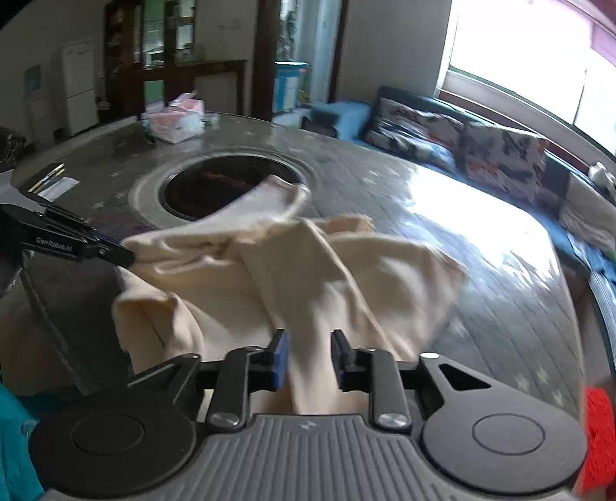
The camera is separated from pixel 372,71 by 1.78 m.
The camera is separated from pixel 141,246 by 0.26 m.
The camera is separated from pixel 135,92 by 2.89 m.
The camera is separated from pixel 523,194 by 1.47 m.
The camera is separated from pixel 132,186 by 0.43 m.
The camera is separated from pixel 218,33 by 2.03 m.
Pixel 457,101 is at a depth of 1.82 m.
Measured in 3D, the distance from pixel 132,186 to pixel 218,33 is 2.76 m.
